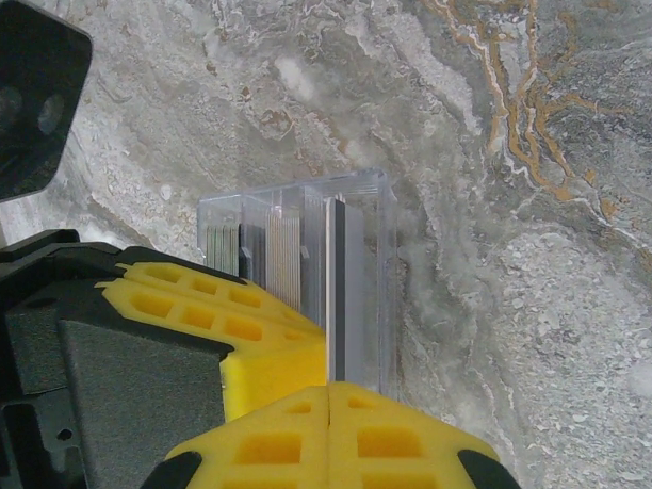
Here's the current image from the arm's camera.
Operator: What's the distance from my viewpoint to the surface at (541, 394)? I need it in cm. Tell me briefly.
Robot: The surface at (541, 394) sits about 15.8 centimeters away.
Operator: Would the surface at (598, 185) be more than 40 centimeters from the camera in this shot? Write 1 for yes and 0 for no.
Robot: 0
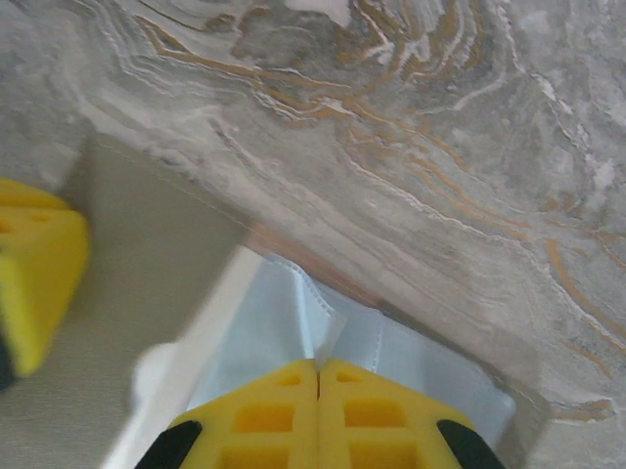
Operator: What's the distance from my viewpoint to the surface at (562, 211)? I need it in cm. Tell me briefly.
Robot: The surface at (562, 211) sits about 11.6 centimeters away.
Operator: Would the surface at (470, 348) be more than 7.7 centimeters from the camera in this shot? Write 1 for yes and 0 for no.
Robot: 1
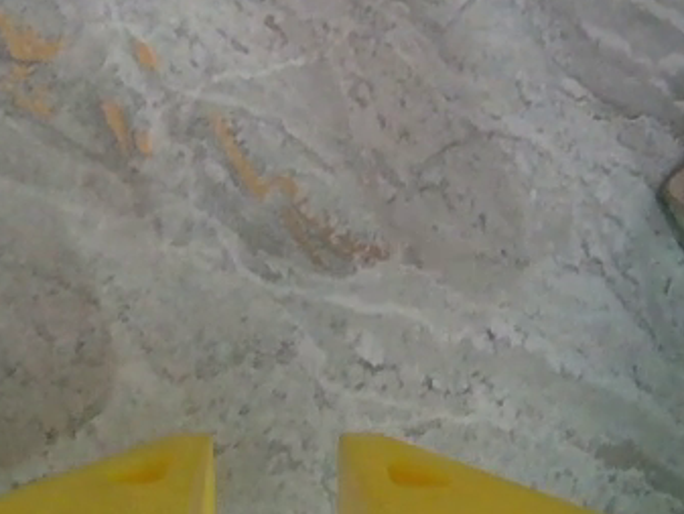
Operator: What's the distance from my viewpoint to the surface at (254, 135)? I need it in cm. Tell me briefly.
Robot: The surface at (254, 135) sits about 10.5 centimeters away.
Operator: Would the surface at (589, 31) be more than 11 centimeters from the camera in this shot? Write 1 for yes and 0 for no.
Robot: 1
